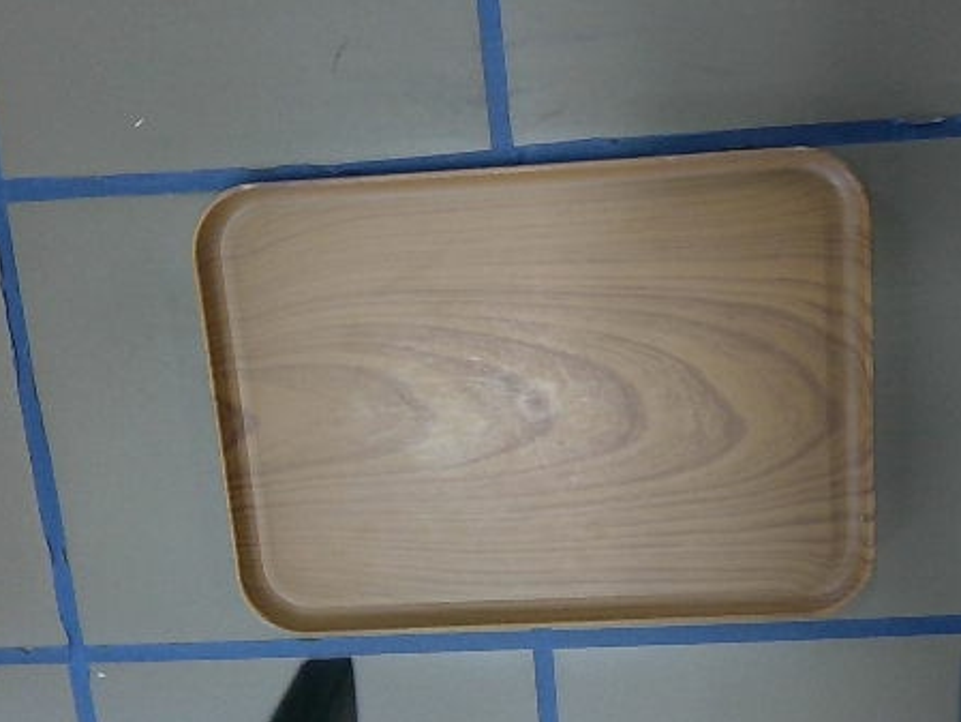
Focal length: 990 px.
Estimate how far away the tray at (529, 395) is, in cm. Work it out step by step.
True size: about 30.9 cm
Edge pixels: (219, 421), (871, 376)
Apparent size = sqrt((871 - 219)^2 + (421 - 376)^2) = 654 px
Distance from the camera = focal length * true size / apparent size = 990 * 30.9 / 654 = 46.8 cm
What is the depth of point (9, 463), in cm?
49.2
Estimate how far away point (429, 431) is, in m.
0.476
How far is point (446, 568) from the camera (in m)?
0.491
